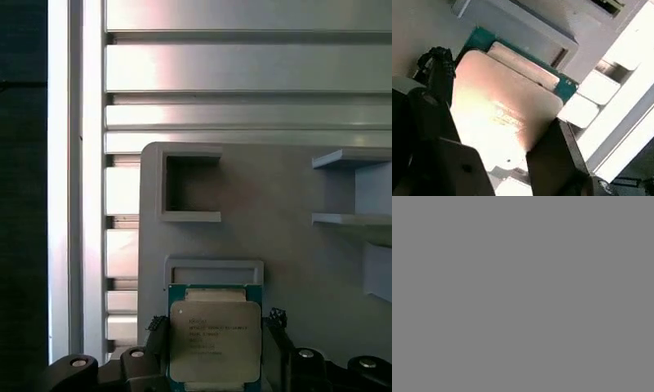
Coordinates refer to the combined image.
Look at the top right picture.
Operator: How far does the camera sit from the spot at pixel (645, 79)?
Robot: In this image, the depth of the spot at pixel (645, 79) is roughly 8.5 inches.
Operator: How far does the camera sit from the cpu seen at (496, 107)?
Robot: In this image, the depth of the cpu seen at (496, 107) is roughly 5.8 inches.
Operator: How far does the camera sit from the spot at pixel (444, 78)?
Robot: In this image, the depth of the spot at pixel (444, 78) is roughly 5.2 inches.
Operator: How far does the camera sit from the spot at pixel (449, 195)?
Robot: In this image, the depth of the spot at pixel (449, 195) is roughly 3.1 inches.
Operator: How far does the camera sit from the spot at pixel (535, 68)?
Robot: In this image, the depth of the spot at pixel (535, 68) is roughly 5.8 inches.
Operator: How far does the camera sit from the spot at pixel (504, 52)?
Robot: In this image, the depth of the spot at pixel (504, 52) is roughly 5.6 inches.
